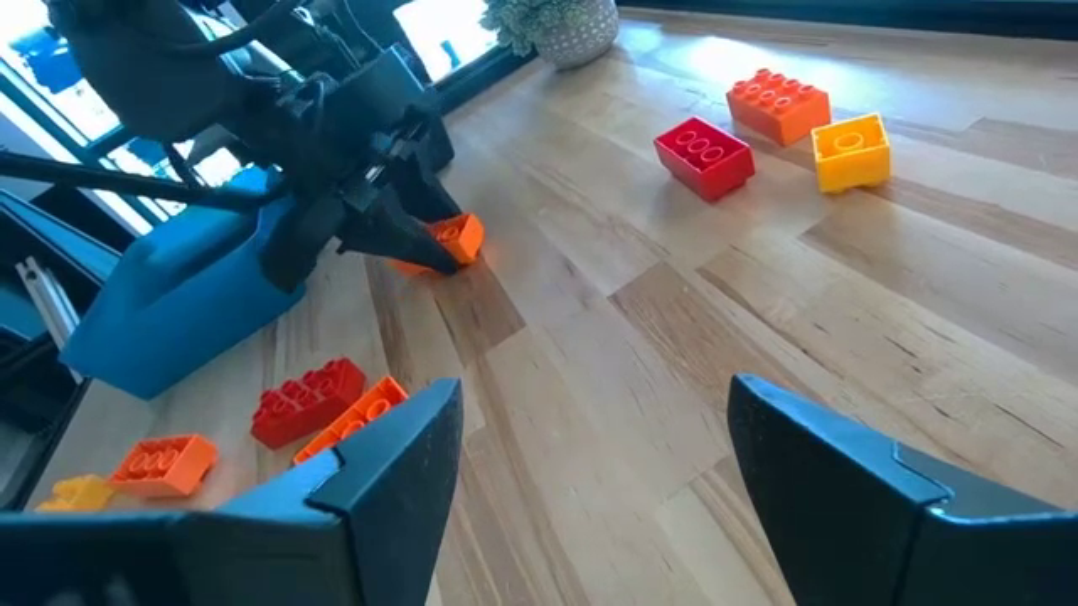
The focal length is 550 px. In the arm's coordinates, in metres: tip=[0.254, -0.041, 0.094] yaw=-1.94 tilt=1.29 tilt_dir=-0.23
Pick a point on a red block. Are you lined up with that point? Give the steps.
Red block: pixel (704, 154)
Where the gripper would land, going straight down: below the picture
Gap right in the picture ≈ 0.052 m
Gap up in the picture ≈ 0.235 m
Picture right, in the arm's axes = (cos(yaw), sin(yaw)) = (cos(-1.94), sin(-1.94)) = (-0.361, -0.933)
Picture up, in the arm's axes = (-sin(yaw), cos(yaw)) = (0.933, -0.361)
Move = gap right × picture right + gap up × picture up = 0.052 × (-0.361, -0.933) + 0.235 × (0.933, -0.361) = (0.200, -0.133) m
Target = tip + move = (0.254, -0.041) + (0.200, -0.133) = (0.454, -0.174) m
Distance to move = √(0.200² + (-0.133)²) = 0.240 m
Lined up (within 0.02 m)? 0.240 ≥ 0.02, so no
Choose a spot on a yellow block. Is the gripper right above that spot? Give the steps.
Yellow block: pixel (851, 145)
Where the gripper would land, going straight down: below the picture
Gap right in the picture ≈ 0.116 m
Gap up in the picture ≈ 0.188 m
Picture right, in the arm's axes = (cos(yaw), sin(yaw)) = (cos(-1.94), sin(-1.94)) = (-0.361, -0.933)
Picture up, in the arm's axes = (-sin(yaw), cos(yaw)) = (0.933, -0.361)
Move = gap right × picture right + gap up × picture up = 0.116 × (-0.361, -0.933) + 0.188 × (0.933, -0.361) = (0.134, -0.176) m
Target = tip + move = (0.254, -0.041) + (0.134, -0.176) = (0.388, -0.217) m
Distance to move = √(0.134² + (-0.176)²) = 0.221 m
Lined up (within 0.02 m)? 0.221 ≥ 0.02, so no
